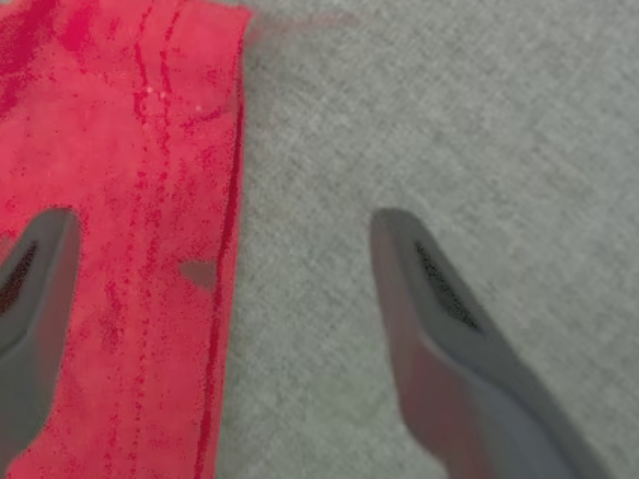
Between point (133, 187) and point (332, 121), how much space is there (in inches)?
1.65

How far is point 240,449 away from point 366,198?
0.190ft

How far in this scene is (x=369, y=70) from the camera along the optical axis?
0.149 meters

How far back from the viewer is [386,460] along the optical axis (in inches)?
6.30

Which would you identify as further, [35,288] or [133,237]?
[133,237]

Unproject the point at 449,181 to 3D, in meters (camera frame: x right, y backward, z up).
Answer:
(0.026, -0.155, 0.012)

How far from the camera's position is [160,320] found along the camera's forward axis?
145mm

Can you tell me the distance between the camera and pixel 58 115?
136mm

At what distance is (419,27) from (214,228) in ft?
0.190

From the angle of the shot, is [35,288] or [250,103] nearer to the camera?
[35,288]

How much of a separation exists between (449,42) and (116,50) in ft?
0.220

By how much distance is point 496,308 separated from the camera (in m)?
0.160

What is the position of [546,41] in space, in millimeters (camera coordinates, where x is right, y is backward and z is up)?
(46, -156, 41)

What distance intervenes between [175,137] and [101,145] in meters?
0.015

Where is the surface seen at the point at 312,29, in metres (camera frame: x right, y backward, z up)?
(-0.002, -0.145, 0.042)

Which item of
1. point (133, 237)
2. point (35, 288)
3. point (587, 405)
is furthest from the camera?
point (587, 405)

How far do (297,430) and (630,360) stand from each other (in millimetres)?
73

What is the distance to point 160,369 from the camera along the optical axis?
146 mm

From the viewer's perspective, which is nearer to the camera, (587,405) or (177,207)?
(177,207)

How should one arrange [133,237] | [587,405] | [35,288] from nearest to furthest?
1. [35,288]
2. [133,237]
3. [587,405]

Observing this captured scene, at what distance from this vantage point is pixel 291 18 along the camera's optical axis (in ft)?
0.473

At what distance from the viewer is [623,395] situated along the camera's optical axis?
169 millimetres

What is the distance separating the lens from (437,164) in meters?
0.154
